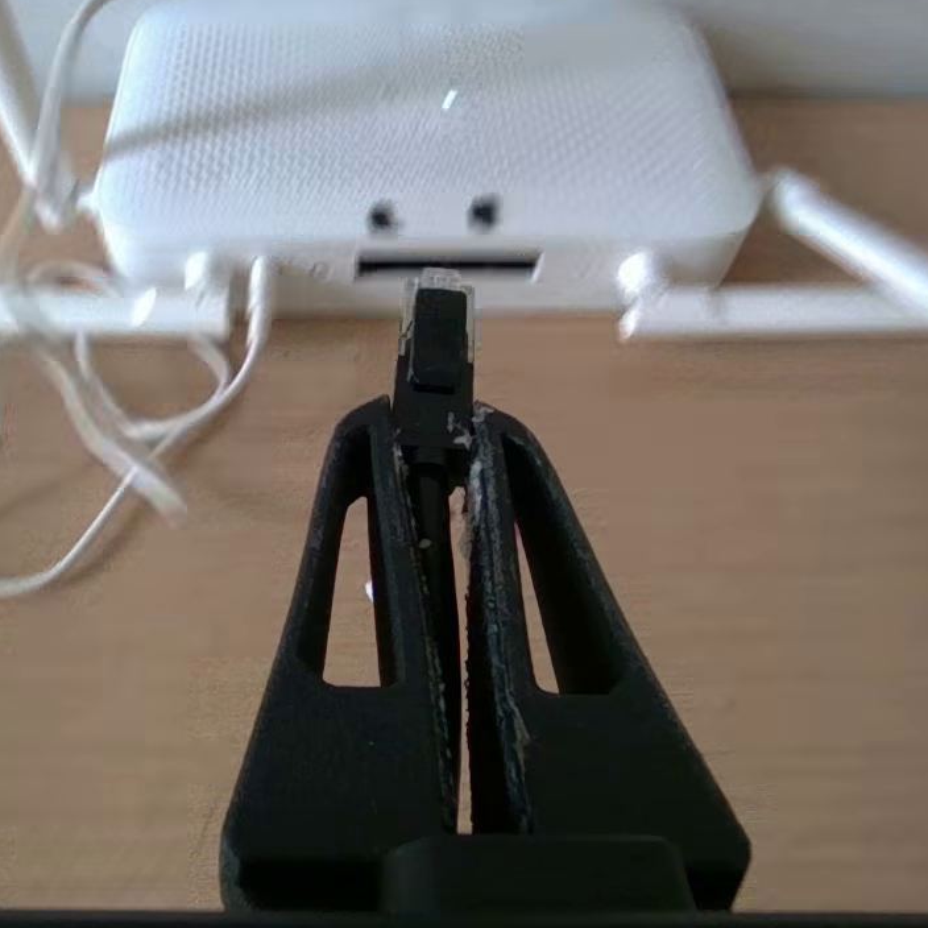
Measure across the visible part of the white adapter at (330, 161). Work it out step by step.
Actual size ~ 19.8 cm
Edges: (103, 159), (749, 165)
Apparent size = sqrt((749 - 103)**2 + (165 - 159)**2) = 646 px
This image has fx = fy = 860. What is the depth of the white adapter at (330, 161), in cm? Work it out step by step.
Distance = focal length * actual size / apparent size = 860 * 19.8 / 646 = 26.4 cm
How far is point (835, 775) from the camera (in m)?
0.217
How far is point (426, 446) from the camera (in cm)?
11.4
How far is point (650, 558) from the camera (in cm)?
24.3
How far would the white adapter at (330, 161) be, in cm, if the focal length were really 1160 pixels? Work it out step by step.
Distance = focal length * actual size / apparent size = 1160 * 19.8 / 646 = 35.6 cm
